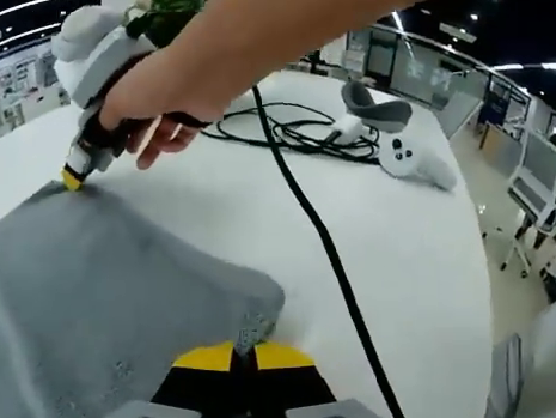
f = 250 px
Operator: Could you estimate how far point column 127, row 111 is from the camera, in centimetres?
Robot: ~14.3 centimetres
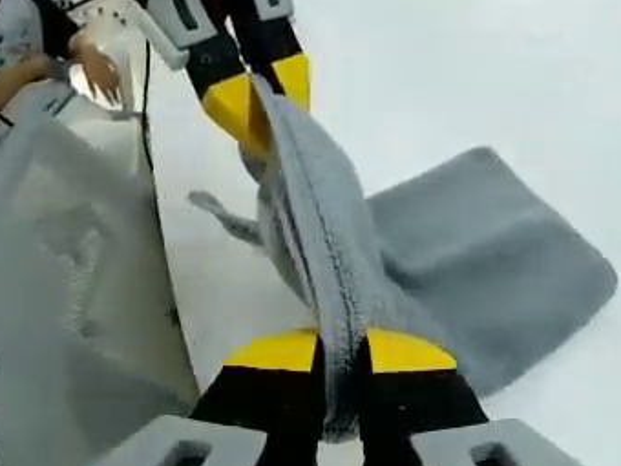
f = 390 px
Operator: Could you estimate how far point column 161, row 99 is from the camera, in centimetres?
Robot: ~51.3 centimetres
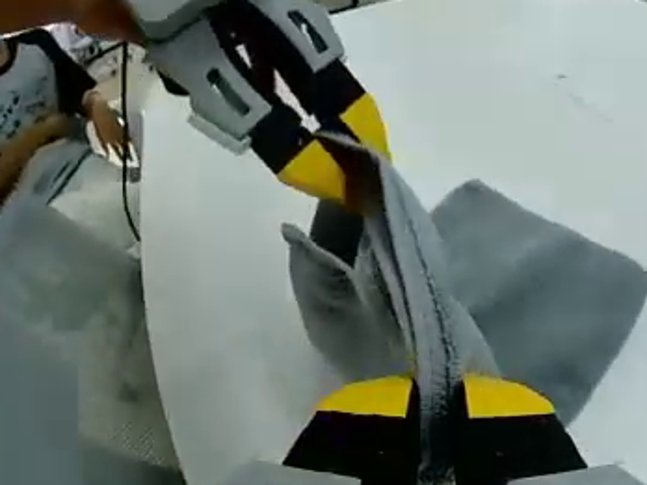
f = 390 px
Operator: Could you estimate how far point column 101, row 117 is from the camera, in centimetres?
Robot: ~86.0 centimetres
